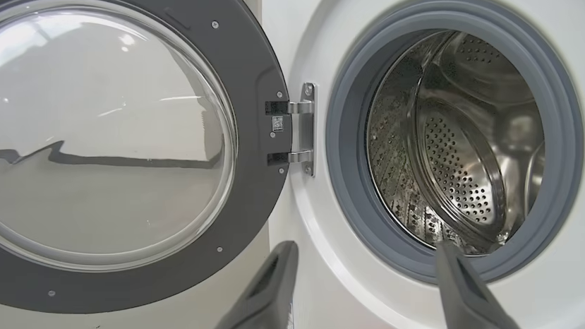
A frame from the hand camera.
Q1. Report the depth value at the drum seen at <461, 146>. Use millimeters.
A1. 745 millimeters.

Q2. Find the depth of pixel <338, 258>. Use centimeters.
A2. 57.1 centimeters.

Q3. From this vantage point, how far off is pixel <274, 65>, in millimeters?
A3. 519 millimeters.

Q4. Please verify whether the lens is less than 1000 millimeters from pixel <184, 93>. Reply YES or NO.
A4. YES.

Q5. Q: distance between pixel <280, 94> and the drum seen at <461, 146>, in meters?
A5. 0.447 meters.

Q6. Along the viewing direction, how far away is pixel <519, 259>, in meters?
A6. 0.331 meters.

